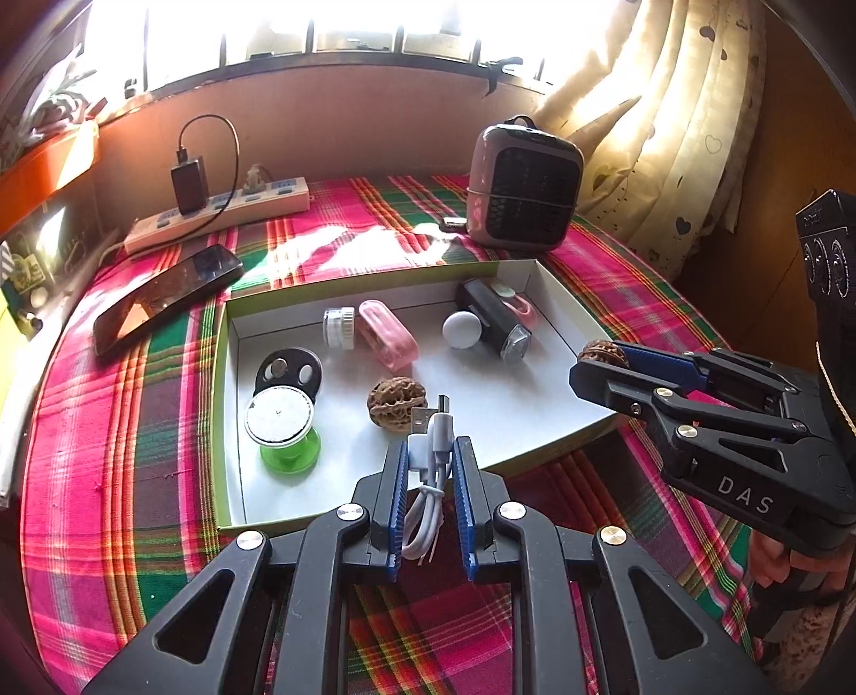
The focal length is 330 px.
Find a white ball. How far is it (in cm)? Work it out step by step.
Pixel: (461, 329)
Opposite edges: (442, 330), (481, 330)
Size in the image = 481 − 442 = 39 px
True size ≈ 2.6 cm
Depth = focal length × true size ÷ size in the image = 330 × 2.6 ÷ 39 = 22.0 cm
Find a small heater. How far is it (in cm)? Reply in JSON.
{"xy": [527, 172], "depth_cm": 26.7}
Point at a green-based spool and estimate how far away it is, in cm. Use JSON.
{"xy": [281, 414], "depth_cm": 13.9}
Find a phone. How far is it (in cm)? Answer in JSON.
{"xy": [155, 302], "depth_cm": 21.0}
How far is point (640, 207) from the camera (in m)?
0.59
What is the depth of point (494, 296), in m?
0.23
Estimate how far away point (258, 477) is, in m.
0.15
